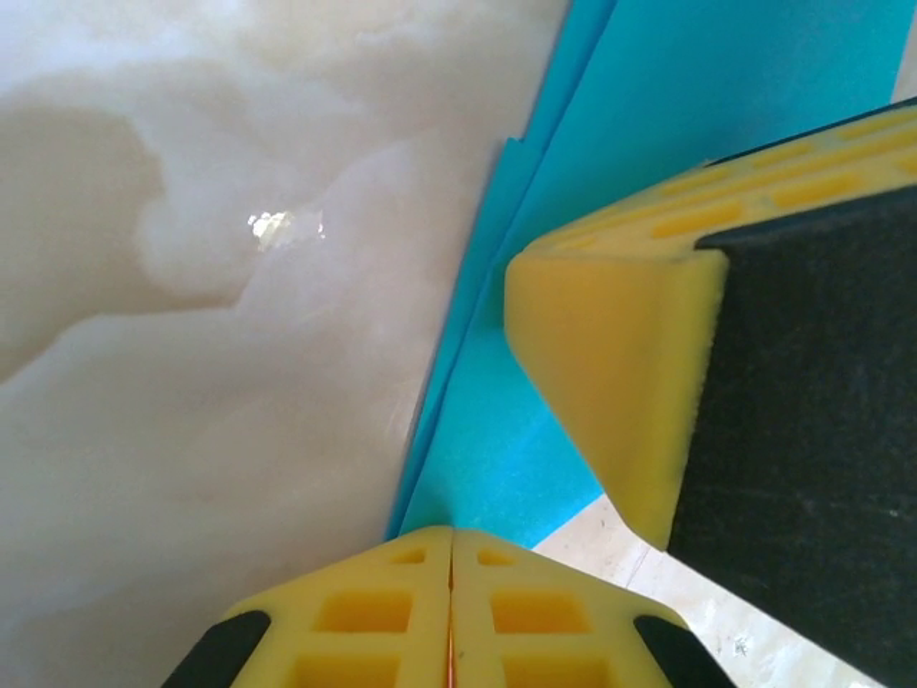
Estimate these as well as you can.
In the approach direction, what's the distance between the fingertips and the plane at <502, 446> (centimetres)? 1.1
